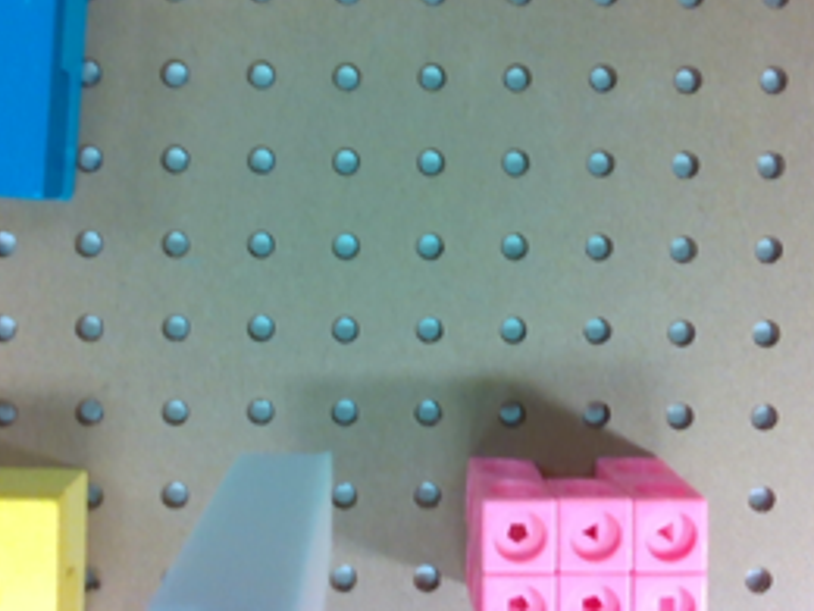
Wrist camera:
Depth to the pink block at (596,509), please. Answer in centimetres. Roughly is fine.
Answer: 25 cm from the camera.
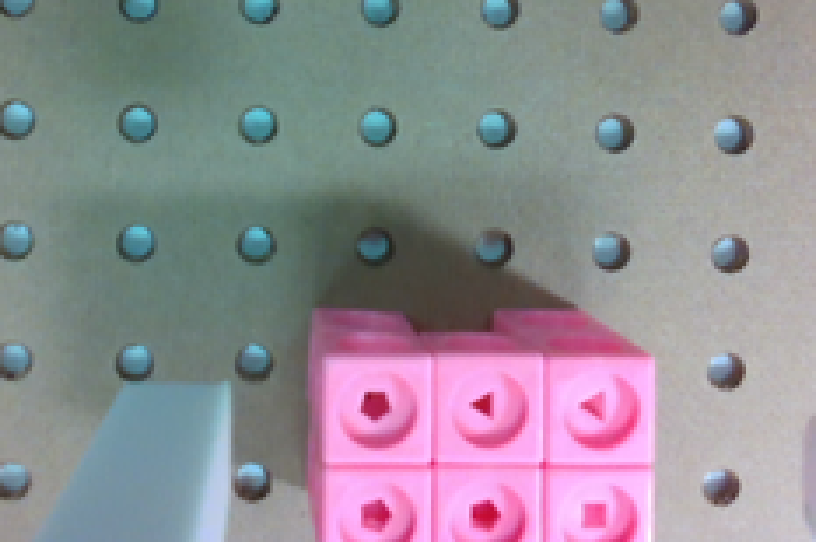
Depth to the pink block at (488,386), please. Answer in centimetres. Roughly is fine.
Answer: 19 cm from the camera.
